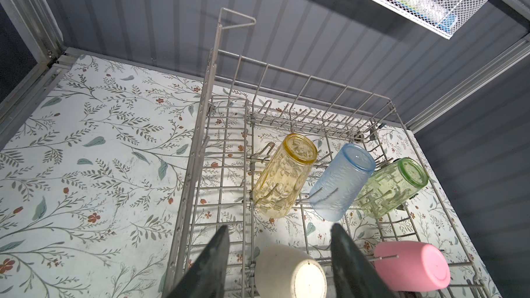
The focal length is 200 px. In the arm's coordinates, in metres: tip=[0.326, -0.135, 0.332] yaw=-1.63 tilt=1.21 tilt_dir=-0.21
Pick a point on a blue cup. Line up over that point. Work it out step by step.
Blue cup: pixel (333, 194)
Going straight down, the gripper lands at: (209, 284)
Offset right in the image ≈ 0.188 m
Offset up in the image ≈ 0.124 m
Image right, in the arm's axes = (cos(yaw), sin(yaw)) = (cos(-1.63), sin(-1.63)) = (-0.059, -0.998)
Image up, in the arm's axes = (-sin(yaw), cos(yaw)) = (0.998, -0.059)
Move = offset right × image right + offset up × image up = 0.188 × (-0.059, -0.998) + 0.124 × (0.998, -0.059) = (0.113, -0.195) m
Goal = tip + move = (0.326, -0.135) + (0.113, -0.195) = (0.439, -0.330) m
Length of the move = √(0.113² + (-0.195)²) = 0.225 m
Already lined up (within 0.02 m)? 0.225 ≥ 0.02, so no
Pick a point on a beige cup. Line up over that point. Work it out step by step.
Beige cup: pixel (288, 273)
Going straight down, the gripper lands at: (209, 284)
Offset right in the image ≈ 0.080 m
Offset up in the image ≈ 0.004 m
Image right, in the arm's axes = (cos(yaw), sin(yaw)) = (cos(-1.63), sin(-1.63)) = (-0.059, -0.998)
Image up, in the arm's axes = (-sin(yaw), cos(yaw)) = (0.998, -0.059)
Move = offset right × image right + offset up × image up = 0.080 × (-0.059, -0.998) + 0.004 × (0.998, -0.059) = (-0.001, -0.080) m
Goal = tip + move = (0.326, -0.135) + (-0.001, -0.080) = (0.325, -0.215) m
Length of the move = √((-0.001)² + (-0.080)²) = 0.080 m
Already lined up (within 0.02 m)? 0.080 ≥ 0.02, so no
